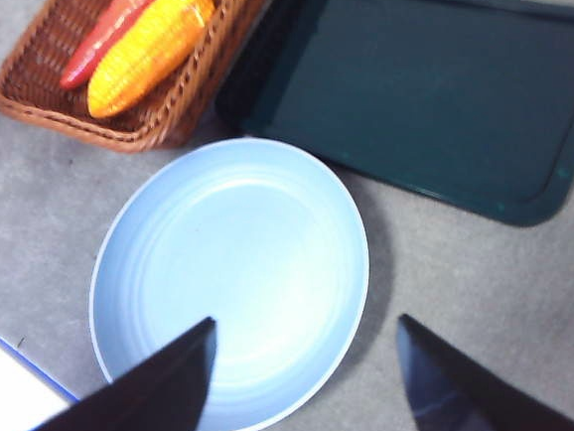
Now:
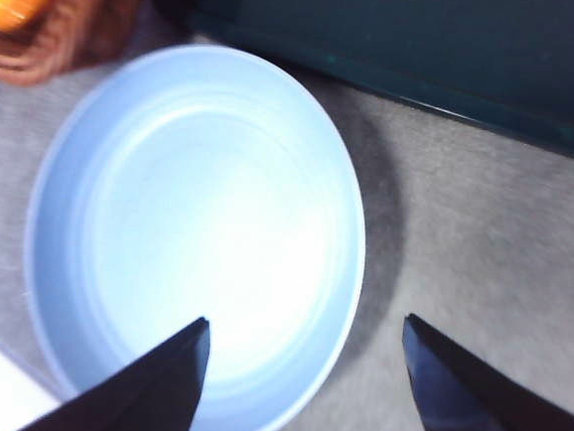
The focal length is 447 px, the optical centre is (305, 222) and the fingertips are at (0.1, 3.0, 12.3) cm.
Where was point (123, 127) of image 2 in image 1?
[187, 190]
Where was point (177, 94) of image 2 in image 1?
[230, 171]
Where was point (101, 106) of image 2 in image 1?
[173, 174]
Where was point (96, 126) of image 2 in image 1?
[166, 188]
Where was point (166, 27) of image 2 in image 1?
[223, 128]
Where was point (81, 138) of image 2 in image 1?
[153, 196]
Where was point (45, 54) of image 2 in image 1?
[148, 132]
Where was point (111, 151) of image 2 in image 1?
[174, 207]
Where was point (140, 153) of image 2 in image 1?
[195, 211]
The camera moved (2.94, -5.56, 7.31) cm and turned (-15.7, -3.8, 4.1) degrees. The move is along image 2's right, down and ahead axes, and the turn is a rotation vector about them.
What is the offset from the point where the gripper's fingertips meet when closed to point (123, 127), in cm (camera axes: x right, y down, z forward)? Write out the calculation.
In image 1: (187, 190)
Lens distortion: small
Without the rotation = (187, 190) rotated by (15.7, 3.8, -4.1) degrees = (206, 71)
Parallax in x = 206 - 123 = 83 px
Pixels from centre = 206 - 305 = -99 px
Depth = (focal length * move right - pixels from centre * move ahead) / parallax = (447 * 2.94 - (-99) * 7.31) / 83 = (1314.18 - (-723.69)) / 83 = 2037.87 / 83 = 24.6 cm
Right of the camera = (x - centre x) * depth / focal length = (123 - 305) * 24.6 / 447 = -10.0 cm
Down from the camera = (y - centre y) * depth / focal length = (127 - 222) * 24.6 / 447 = -5.2 cm
Offset = (right, down, depth) - fingertips = (-10.0, -5.2, 24.6) - (0.1, 3.0, 12.3) = (-10.1, -8.2, 12.3) cm
Between the fingers? no
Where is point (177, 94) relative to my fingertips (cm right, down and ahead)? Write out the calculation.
In image 1: (230, 171)
Lens distortion: small
Without the rotation = (230, 171) rotated by (15.7, 3.8, -4.1) degrees = (248, 46)
Parallax in x = 248 - 177 = 71 px
Pixels from centre = 248 - 305 = -57 px
Depth = (focal length * move right - pixels from centre * move ahead) / parallax = (447 * 2.94 - (-57) * 7.31) / 71 = (1314.18 - (-416.67)) / 71 = 1730.85 / 71 = 24.4 cm
Right of the camera = (x - centre x) * depth / focal length = (177 - 305) * 24.4 / 447 = -7.0 cm
Down from the camera = (y - centre y) * depth / focal length = (94 - 222) * 24.4 / 447 = -7.0 cm
Offset = (right, down, depth) - fingertips = (-7.0, -7.0, 24.4) - (0.1, 3.0, 12.3) = (-7.1, -10.0, 12.1) cm
Between the fingers? no
